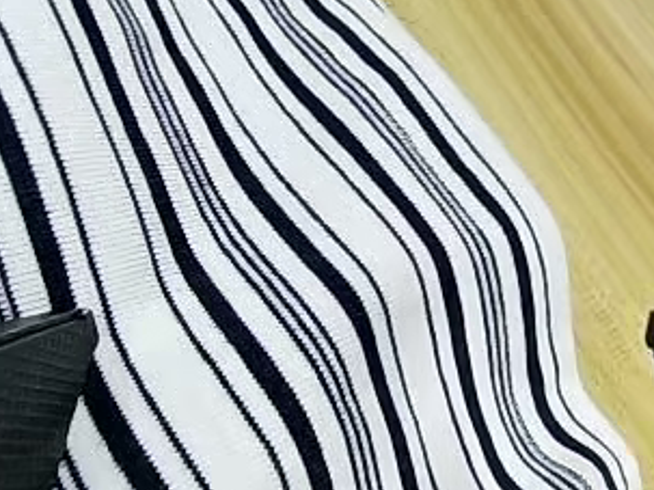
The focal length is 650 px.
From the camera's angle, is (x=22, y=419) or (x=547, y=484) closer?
(x=22, y=419)

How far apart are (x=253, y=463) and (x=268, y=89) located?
85 mm

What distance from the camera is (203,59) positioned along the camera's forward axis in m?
0.152

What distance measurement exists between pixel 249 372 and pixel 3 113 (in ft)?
0.204

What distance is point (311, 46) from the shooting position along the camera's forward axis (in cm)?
16.6

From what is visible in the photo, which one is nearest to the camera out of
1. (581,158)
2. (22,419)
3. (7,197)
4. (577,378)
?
(22,419)

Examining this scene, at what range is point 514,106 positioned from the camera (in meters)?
0.193

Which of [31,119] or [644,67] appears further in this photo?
[644,67]

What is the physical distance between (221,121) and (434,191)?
0.051 meters

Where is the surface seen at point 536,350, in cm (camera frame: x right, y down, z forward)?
(4.8, 2.4, 14.6)

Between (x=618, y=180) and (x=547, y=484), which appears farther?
(x=618, y=180)

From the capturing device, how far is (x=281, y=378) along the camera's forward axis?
0.386ft

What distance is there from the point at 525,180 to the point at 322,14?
0.069 m

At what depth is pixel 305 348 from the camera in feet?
0.402

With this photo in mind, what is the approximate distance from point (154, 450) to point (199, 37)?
0.308ft

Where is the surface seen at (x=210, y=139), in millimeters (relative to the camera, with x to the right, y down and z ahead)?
(-24, -22, 141)

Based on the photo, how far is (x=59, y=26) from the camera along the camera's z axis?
0.450ft

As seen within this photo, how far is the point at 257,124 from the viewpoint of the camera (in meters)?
0.148

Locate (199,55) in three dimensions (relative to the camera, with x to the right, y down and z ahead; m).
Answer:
(-0.028, -0.042, 0.152)

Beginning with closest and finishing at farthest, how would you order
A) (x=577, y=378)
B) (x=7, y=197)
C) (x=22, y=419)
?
(x=22, y=419) < (x=7, y=197) < (x=577, y=378)

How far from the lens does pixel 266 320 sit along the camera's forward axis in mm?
123

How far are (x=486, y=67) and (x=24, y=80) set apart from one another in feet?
0.415

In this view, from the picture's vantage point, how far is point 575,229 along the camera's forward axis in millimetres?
175
